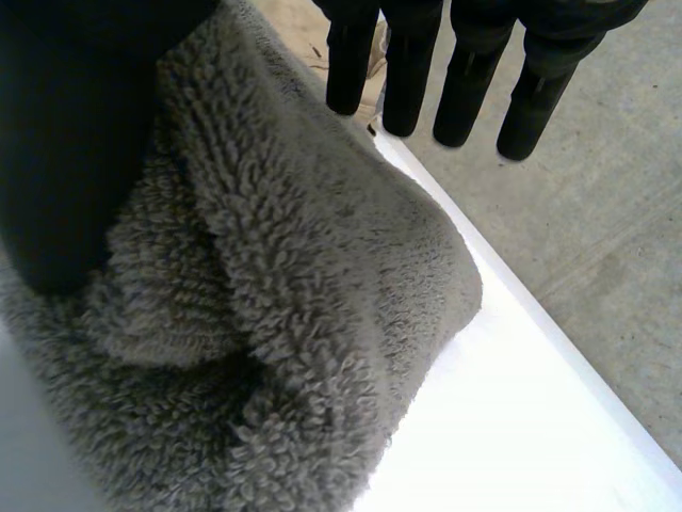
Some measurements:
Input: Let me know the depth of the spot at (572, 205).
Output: Looks like 637 millimetres.
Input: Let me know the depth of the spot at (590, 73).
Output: Looks like 647 millimetres.
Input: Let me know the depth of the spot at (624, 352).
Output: Looks like 569 millimetres.
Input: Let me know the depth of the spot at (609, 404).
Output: Looks like 474 millimetres.
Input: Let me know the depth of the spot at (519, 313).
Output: Looks like 472 millimetres.
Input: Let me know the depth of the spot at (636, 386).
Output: Looks like 555 millimetres.
